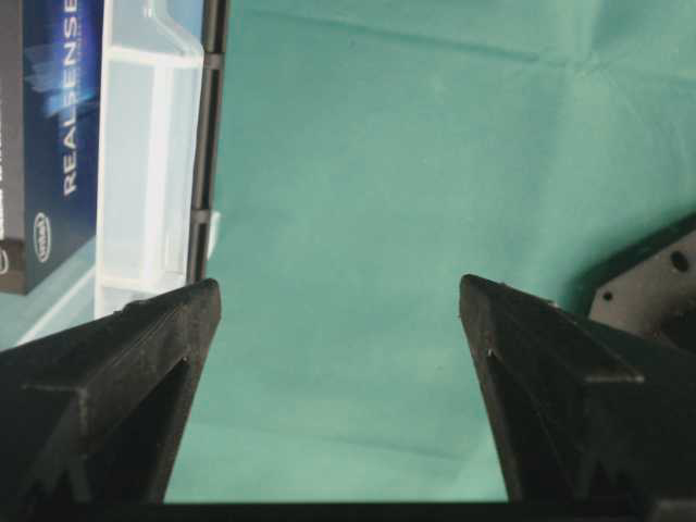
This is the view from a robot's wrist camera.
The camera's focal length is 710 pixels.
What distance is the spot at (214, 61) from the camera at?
239 mm
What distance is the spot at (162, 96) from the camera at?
192 mm
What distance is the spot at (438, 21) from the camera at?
324 mm
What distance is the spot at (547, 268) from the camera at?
368 mm
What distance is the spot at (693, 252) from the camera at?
354 mm
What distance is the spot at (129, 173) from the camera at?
197 mm
